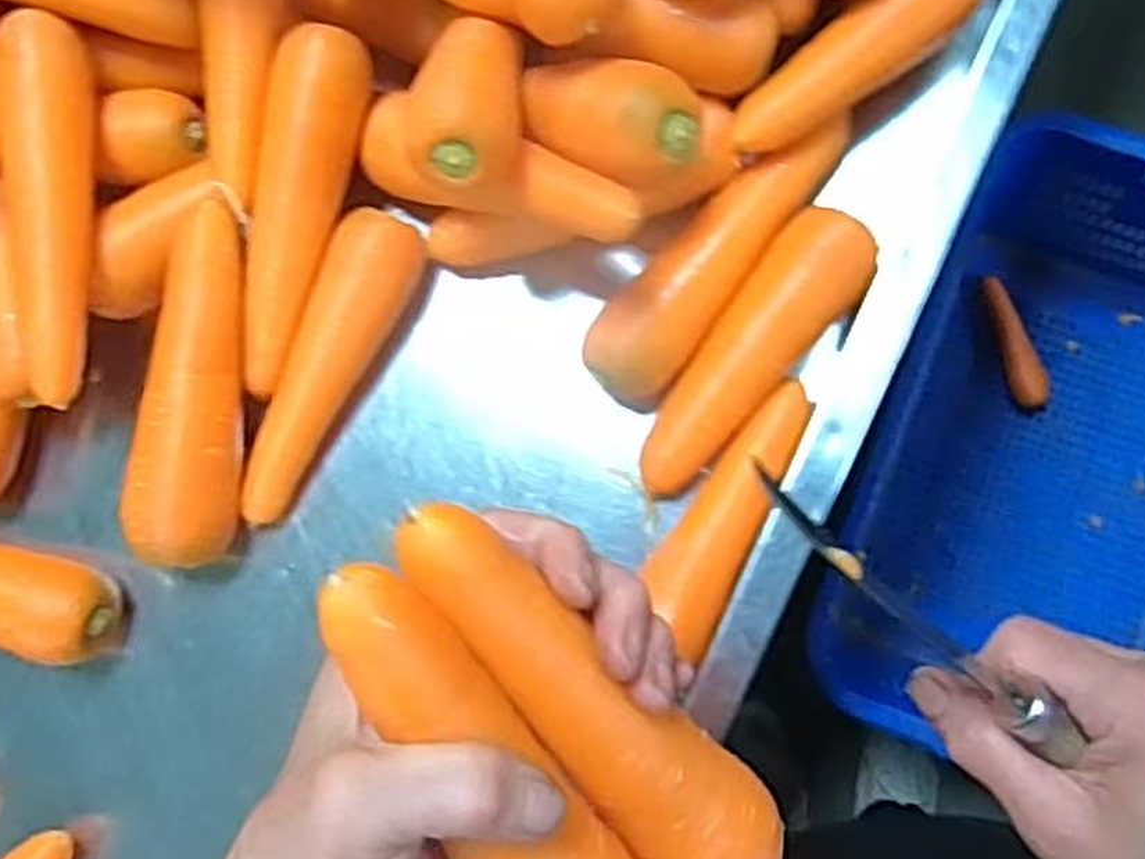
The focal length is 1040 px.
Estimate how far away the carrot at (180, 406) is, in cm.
50.7
